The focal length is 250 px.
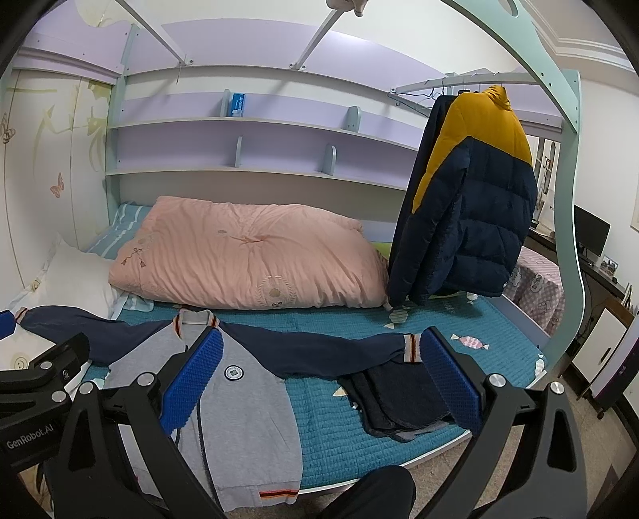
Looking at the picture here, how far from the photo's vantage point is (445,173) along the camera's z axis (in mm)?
540

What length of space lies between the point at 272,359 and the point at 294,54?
1304 millimetres

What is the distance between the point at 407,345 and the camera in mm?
611

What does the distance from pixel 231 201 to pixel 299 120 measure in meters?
0.530

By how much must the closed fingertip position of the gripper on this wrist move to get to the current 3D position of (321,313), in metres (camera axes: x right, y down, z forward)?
(0.006, 0.137, 0.700)

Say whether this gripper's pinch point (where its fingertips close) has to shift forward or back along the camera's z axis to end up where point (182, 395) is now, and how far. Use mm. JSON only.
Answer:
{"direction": "back", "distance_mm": 57}

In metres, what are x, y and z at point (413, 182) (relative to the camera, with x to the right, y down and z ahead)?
(0.309, -0.261, 0.740)

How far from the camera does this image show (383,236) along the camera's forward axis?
1.494 m

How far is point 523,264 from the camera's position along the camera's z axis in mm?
853

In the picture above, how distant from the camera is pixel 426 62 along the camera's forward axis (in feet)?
3.456

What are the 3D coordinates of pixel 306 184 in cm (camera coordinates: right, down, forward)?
(-6.2, -39.3, 121.1)

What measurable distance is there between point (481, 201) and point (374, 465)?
78.9cm

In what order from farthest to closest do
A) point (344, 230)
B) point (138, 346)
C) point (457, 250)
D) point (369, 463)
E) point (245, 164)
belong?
point (245, 164) → point (344, 230) → point (457, 250) → point (138, 346) → point (369, 463)

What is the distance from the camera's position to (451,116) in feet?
1.725

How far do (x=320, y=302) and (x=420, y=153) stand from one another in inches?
23.22

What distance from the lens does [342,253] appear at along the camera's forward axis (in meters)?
0.813

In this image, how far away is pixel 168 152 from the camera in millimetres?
978

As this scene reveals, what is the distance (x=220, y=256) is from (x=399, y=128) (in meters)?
1.190

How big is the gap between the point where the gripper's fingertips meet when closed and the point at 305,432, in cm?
45.0

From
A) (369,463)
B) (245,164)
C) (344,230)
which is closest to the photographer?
(369,463)

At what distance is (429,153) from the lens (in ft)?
2.216

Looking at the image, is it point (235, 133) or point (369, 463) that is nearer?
point (369, 463)

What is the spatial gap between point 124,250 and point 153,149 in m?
0.644

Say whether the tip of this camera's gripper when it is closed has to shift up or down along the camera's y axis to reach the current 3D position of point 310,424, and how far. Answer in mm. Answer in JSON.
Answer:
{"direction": "down", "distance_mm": 319}

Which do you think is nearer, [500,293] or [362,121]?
[500,293]

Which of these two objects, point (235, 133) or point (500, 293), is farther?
point (235, 133)

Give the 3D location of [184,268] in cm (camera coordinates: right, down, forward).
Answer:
(-40.5, 1.8, 66.5)
